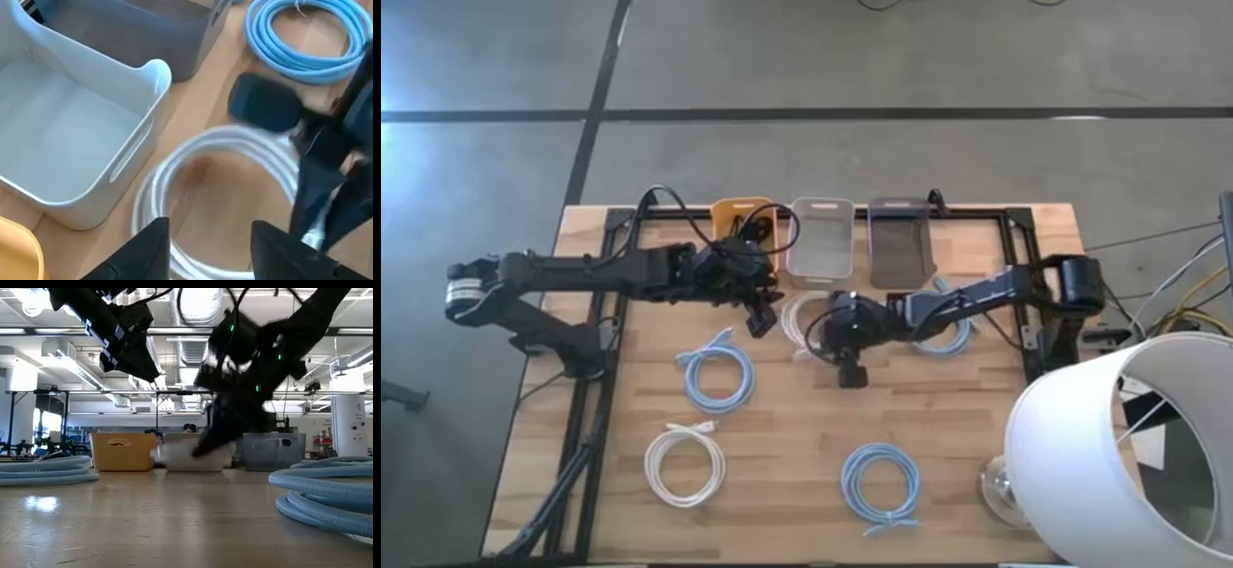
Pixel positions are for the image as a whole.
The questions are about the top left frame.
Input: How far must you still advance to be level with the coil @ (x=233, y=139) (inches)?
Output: 8.1 in ahead.
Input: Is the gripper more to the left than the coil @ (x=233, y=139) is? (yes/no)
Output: Yes.
